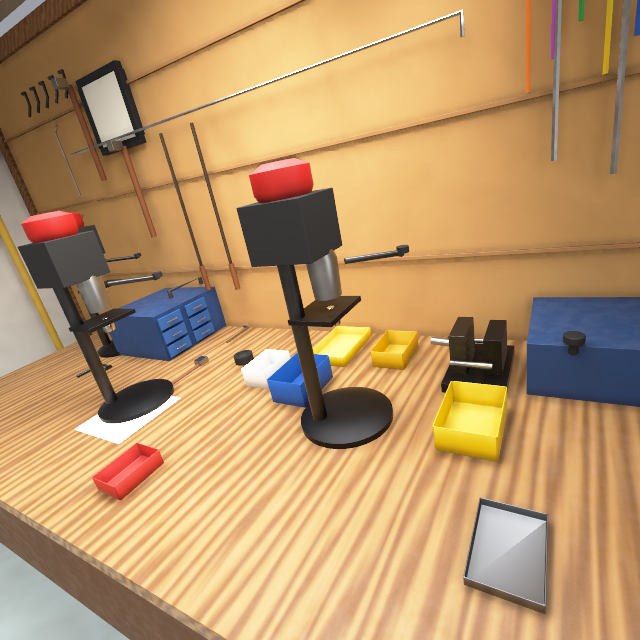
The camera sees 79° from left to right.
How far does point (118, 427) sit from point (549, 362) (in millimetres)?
1697

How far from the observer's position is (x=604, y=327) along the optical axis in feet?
4.202

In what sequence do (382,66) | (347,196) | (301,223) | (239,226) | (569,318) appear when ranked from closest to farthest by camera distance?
(301,223)
(569,318)
(382,66)
(347,196)
(239,226)

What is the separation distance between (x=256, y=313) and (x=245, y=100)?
3.831ft

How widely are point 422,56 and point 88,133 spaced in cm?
208.4

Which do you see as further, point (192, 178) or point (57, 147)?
point (57, 147)

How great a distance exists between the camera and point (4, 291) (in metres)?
3.075

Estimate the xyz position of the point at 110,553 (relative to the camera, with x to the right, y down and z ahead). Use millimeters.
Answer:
(-577, 643, 1064)

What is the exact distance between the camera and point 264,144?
1923mm

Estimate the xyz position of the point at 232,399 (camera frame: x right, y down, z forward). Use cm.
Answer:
(-38.6, 35.0, 170.4)

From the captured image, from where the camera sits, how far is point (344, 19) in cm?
152.8

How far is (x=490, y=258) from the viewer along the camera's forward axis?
162.9cm

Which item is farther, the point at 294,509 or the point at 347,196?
the point at 347,196

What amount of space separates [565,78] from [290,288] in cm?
115.4

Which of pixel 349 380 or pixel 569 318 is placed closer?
pixel 569 318

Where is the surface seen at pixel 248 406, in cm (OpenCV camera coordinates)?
(-30.1, 36.4, 162.6)

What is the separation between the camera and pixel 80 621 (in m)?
1.842

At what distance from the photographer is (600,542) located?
84.3 cm

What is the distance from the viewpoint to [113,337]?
243.3 cm

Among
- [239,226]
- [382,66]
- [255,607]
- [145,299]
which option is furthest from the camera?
[145,299]

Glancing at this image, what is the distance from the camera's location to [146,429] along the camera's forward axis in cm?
161.1

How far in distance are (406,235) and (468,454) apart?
1003 millimetres

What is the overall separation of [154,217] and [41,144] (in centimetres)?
113.3
